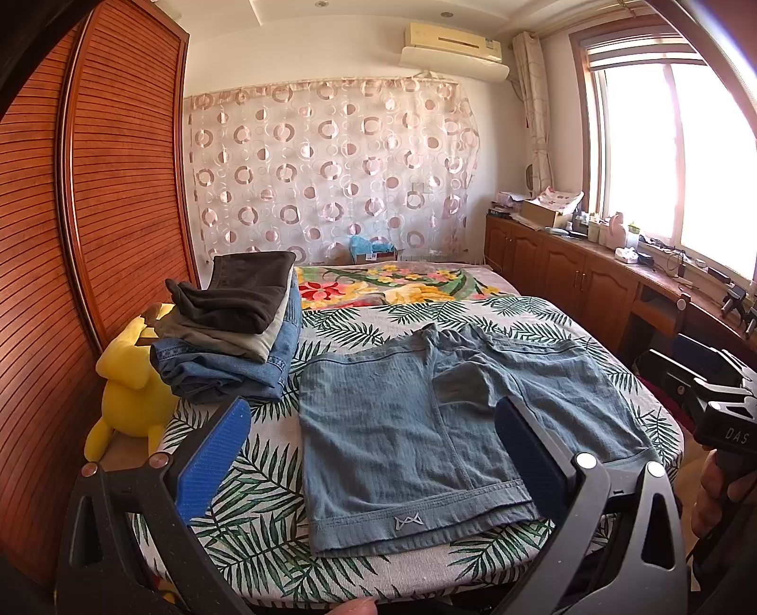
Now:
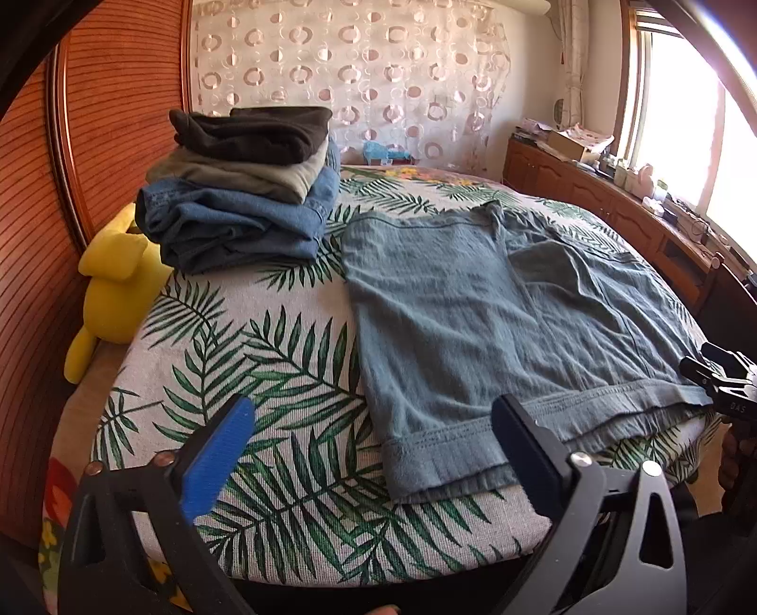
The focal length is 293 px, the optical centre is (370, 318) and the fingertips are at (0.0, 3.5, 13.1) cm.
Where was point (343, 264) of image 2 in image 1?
[299, 402]
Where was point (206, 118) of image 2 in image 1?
[193, 292]
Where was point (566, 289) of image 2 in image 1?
[477, 404]
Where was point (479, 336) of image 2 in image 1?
[386, 455]
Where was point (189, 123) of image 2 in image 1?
[181, 296]
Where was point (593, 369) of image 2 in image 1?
[487, 470]
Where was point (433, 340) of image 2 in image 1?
[350, 461]
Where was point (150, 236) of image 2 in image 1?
[163, 379]
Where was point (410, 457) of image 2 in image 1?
[322, 532]
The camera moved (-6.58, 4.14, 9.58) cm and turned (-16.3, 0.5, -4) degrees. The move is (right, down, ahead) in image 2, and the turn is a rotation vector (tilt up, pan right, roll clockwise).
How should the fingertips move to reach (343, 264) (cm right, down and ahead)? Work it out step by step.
Same point in image 1: (299, 402)
Lens distortion: too large to triangulate
Depth by eye ≈ 23.5 cm
Right of the camera = (x − centre x) × depth ÷ focal length = (343 − 370) × 23.5 ÷ 293 = -2.2 cm
Down from the camera = (y − centre y) × depth ÷ focal length = (264 − 318) × 23.5 ÷ 293 = -4.3 cm
From the fingertips = (right, down, depth) − fingertips = (-2.2, -4.3, 23.5) − (0.0, 3.5, 13.1) = (-2.2, -7.8, 10.4) cm
Between the fingers? no
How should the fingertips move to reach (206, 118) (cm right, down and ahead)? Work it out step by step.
Same point in image 1: (193, 292)
Lens distortion: too large to triangulate
Depth by eye ≈ 17.2 cm
Right of the camera ≈ -13.6 cm
Down from the camera ≈ -16.6 cm
From the fingertips = (right, down, depth) − fingertips = (-13.6, -16.6, 17.2) − (0.0, 3.5, 13.1) = (-13.6, -20.1, 4.1) cm
Between the fingers? no
